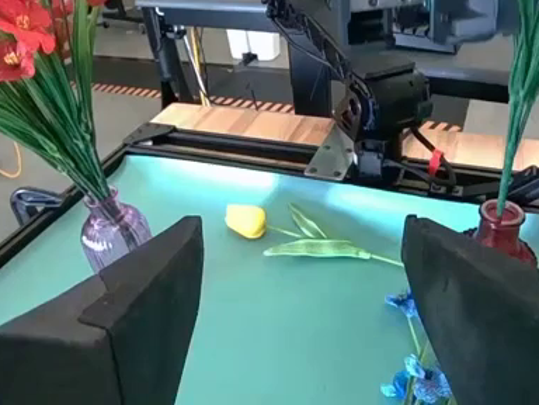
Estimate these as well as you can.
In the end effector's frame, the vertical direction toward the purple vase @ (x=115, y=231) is down.
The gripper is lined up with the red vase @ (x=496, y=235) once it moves 152 mm right and 106 mm down.
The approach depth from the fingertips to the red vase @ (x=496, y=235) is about 185 mm.
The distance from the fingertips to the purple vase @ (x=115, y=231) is 323 mm.
